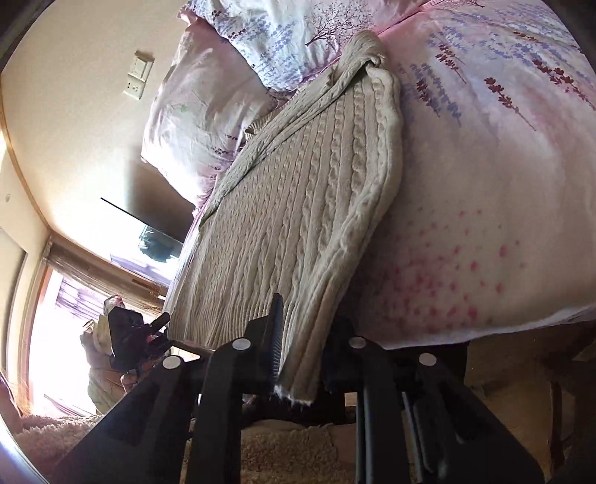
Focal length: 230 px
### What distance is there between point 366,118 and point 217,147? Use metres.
0.487 metres

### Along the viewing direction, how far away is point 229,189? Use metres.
0.431 metres

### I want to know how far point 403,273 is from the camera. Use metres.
0.102 metres

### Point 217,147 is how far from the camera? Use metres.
0.538 metres

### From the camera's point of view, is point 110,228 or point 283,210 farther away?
Point 110,228

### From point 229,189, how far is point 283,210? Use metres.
0.273 metres

